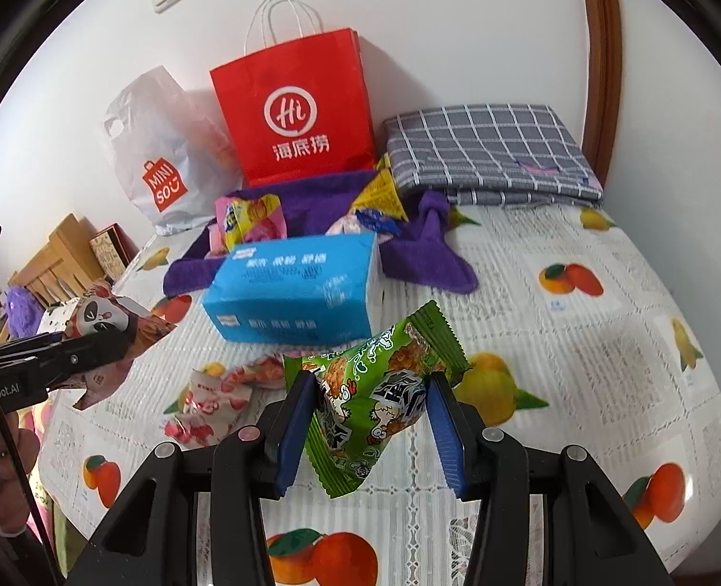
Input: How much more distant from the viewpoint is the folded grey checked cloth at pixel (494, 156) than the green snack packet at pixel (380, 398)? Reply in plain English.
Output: The folded grey checked cloth at pixel (494, 156) is more remote from the camera than the green snack packet at pixel (380, 398) by 28.0 cm.
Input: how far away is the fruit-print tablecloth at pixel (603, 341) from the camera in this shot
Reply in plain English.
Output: The estimated depth of the fruit-print tablecloth at pixel (603, 341) from the camera is 19.4 cm.
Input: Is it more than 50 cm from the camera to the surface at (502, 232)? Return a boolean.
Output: false
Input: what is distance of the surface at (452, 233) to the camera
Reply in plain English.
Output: The photo places the surface at (452, 233) at a depth of 33.2 cm.
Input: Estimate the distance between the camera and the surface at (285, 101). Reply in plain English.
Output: The surface at (285, 101) lies at roughly 36.3 cm from the camera.
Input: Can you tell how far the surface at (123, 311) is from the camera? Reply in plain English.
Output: By my estimate, the surface at (123, 311) is 13.2 cm from the camera.
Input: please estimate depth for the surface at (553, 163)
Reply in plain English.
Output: In camera coordinates, the surface at (553, 163) has a depth of 36.6 cm.
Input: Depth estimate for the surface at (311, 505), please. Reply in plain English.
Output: The camera is separated from the surface at (311, 505) by 15.5 cm.
